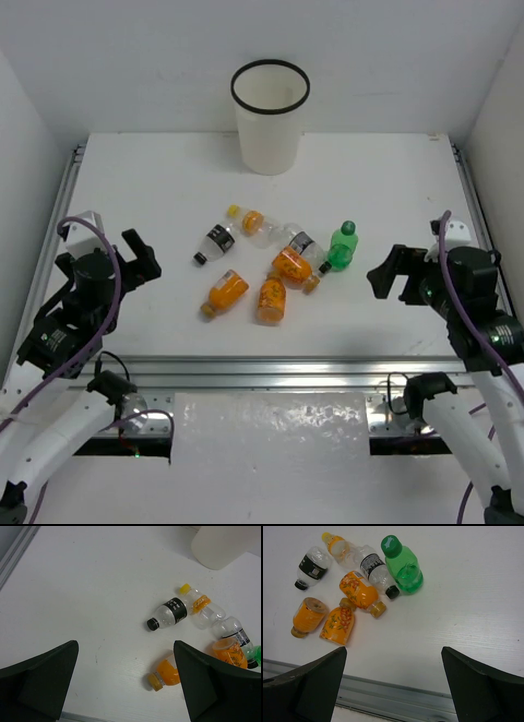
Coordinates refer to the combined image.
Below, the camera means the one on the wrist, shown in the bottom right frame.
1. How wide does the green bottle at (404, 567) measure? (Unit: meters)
0.055
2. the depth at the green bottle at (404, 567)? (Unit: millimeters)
283
